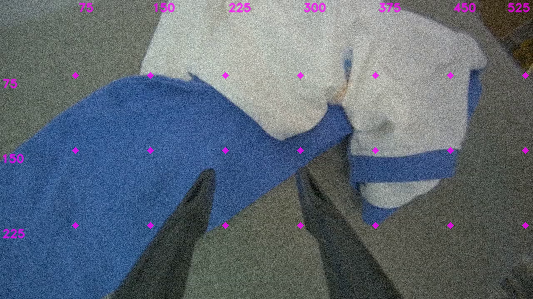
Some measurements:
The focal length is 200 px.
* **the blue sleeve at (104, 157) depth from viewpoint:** 0.15 metres.
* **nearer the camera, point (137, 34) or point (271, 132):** Point (271, 132).
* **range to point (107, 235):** 0.13 metres.
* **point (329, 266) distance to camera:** 0.07 metres.
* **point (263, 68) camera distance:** 0.14 metres.
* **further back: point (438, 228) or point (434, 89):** Point (438, 228).
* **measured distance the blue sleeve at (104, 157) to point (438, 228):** 0.29 metres.
